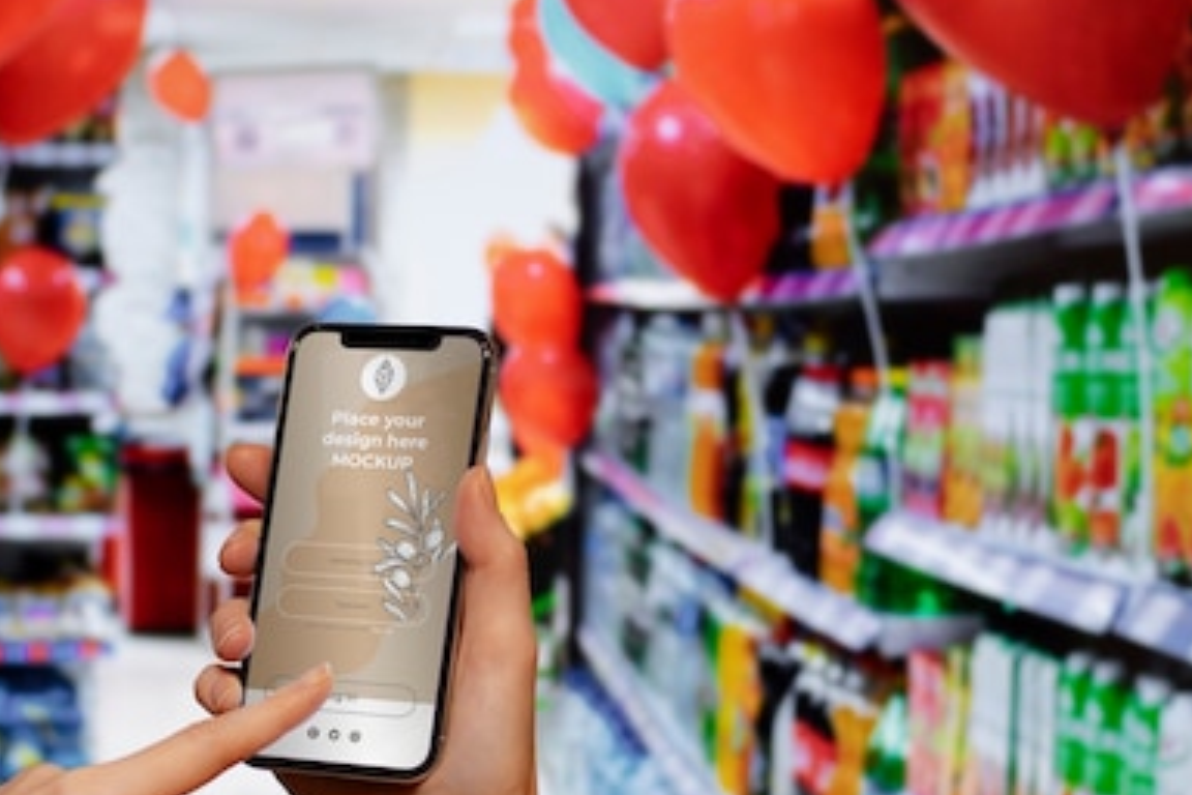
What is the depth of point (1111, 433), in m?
2.28
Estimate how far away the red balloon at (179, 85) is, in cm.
870.3
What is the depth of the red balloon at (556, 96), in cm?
537.9
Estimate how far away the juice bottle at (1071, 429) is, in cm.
237.3
